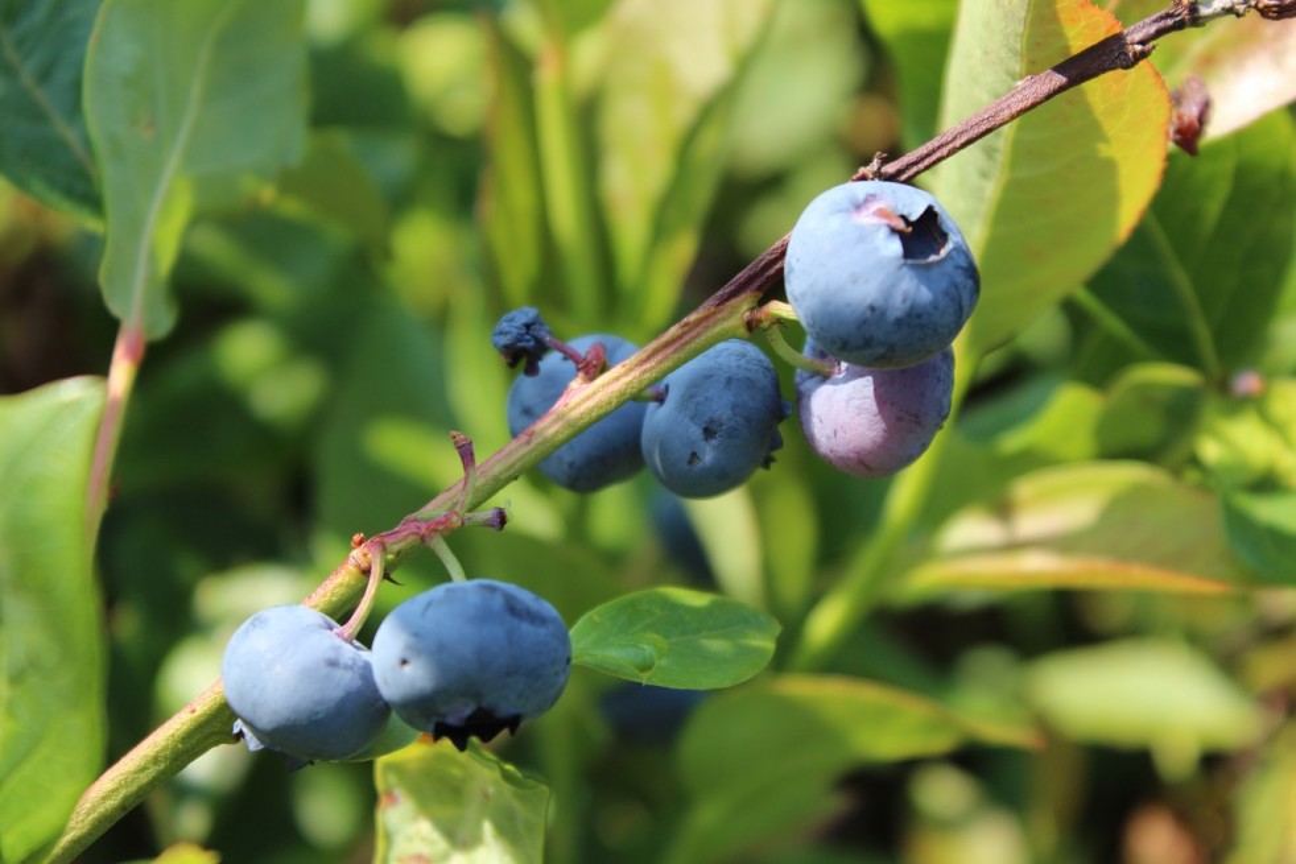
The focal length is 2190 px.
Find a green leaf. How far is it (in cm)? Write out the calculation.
Position in the image: (1084, 536)
Edges: (907, 575), (1221, 528)
Span in pixels = √((1221 − 907)² + (575 − 528)²) = 317 px
Actual span ≈ 3.1 cm
Depth = focal length × actual span / span in pixels = 2190 × 3.1 / 317 = 21.4 cm
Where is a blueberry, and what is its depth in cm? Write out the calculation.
Position in the image: (471, 658)
Edges: (374, 669), (569, 648)
Span in pixels = √((569 − 374)² + (669 − 648)²) = 196 px
Actual span ≈ 1.3 cm
Depth = focal length × actual span / span in pixels = 2190 × 1.3 / 196 = 14.5 cm
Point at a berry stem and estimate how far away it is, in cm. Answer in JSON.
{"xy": [368, 591], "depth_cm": 14.7}
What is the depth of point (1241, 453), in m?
0.204
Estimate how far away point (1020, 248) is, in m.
0.186
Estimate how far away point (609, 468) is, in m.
0.167
